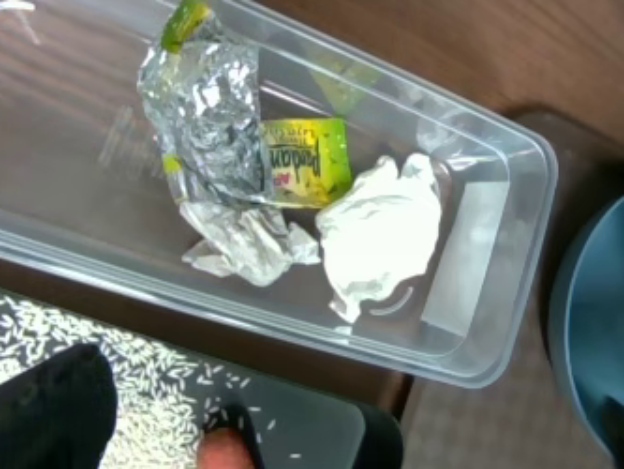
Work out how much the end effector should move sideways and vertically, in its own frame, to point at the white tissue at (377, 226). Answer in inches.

Left 0.4 inches; down 4.6 inches.

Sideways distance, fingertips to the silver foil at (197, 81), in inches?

Left 3.5 inches.

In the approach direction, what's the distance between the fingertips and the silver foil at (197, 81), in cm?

Approximately 19.0 centimeters.

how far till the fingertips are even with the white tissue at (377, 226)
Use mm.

Approximately 228 millimeters.

